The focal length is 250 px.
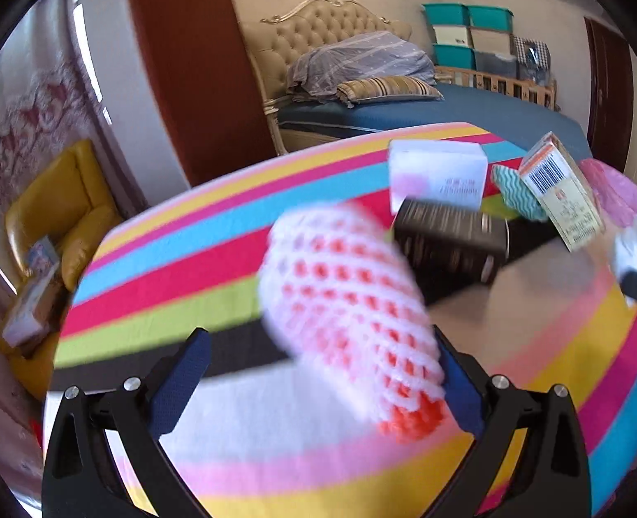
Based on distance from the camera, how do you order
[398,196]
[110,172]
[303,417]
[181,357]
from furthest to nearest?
[110,172] > [398,196] > [303,417] > [181,357]

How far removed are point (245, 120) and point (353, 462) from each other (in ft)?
2.41

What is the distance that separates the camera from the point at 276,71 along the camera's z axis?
57.99 inches

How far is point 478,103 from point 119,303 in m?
1.71

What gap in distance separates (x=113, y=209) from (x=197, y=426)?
143.0 cm

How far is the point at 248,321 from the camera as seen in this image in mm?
184

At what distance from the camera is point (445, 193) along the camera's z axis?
20.3 centimetres

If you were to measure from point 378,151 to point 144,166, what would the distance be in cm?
130.9

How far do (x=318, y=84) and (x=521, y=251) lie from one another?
63.03 inches

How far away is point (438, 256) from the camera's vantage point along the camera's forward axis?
0.17 m

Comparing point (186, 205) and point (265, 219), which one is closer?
point (265, 219)

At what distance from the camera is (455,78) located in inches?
91.47

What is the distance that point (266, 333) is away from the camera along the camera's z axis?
17.5 cm

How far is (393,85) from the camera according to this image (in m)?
1.08

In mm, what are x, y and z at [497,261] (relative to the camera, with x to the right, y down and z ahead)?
(118, 1, 137)

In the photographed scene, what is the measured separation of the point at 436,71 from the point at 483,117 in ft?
8.46

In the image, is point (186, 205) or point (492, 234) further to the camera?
point (186, 205)

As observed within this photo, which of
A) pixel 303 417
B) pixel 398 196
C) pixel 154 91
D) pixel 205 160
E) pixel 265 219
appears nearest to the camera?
pixel 303 417

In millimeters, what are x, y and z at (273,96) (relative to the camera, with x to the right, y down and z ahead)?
(-339, -1226, 1610)

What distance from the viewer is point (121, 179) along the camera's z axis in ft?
3.84

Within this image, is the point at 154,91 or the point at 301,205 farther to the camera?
the point at 154,91

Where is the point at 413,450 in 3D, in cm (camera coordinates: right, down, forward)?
(5.1, 10.2, 10.0)

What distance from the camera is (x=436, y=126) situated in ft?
1.37
